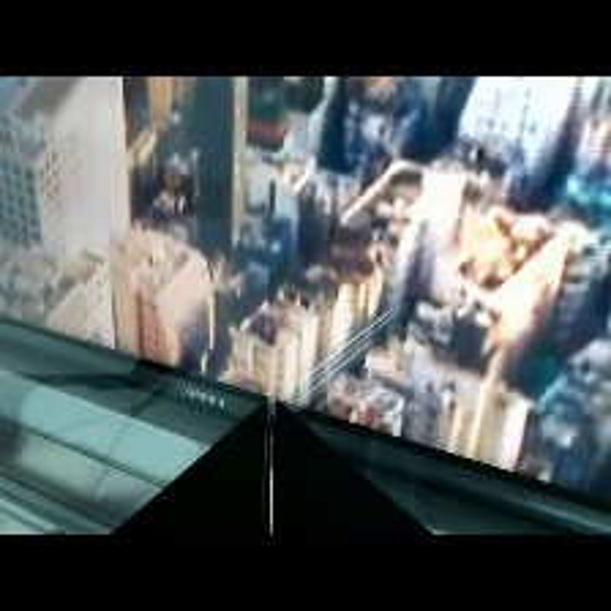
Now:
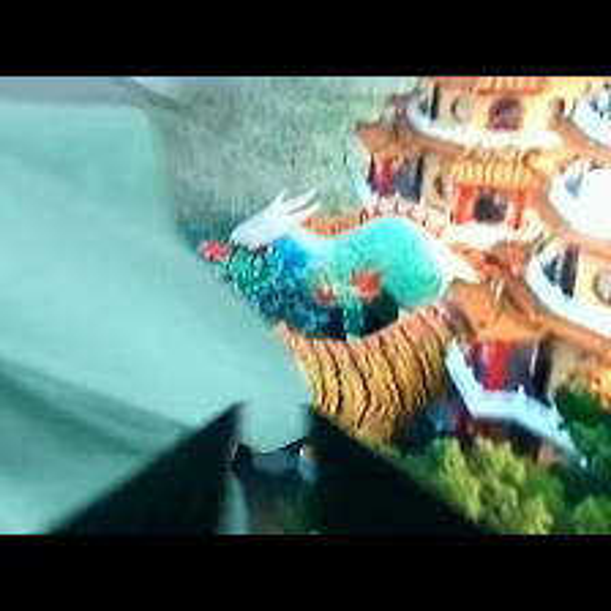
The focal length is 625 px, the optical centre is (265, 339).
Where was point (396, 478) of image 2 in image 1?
on the gripper
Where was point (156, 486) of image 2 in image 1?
on the gripper
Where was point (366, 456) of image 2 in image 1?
on the gripper
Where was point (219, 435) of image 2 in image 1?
on the gripper
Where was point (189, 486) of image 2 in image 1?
on the gripper
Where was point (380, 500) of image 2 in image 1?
on the gripper
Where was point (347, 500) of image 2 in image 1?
on the gripper
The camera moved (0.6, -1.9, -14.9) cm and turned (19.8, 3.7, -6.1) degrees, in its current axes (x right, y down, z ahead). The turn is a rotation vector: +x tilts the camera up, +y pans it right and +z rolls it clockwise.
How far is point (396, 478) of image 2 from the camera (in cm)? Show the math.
Match in image 1: it moves with the camera, so can't triangulate
Depth ≈ 14.3 cm
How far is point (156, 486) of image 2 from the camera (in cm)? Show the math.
Match in image 1: it moves with the camera, so can't triangulate
Depth ≈ 13.7 cm
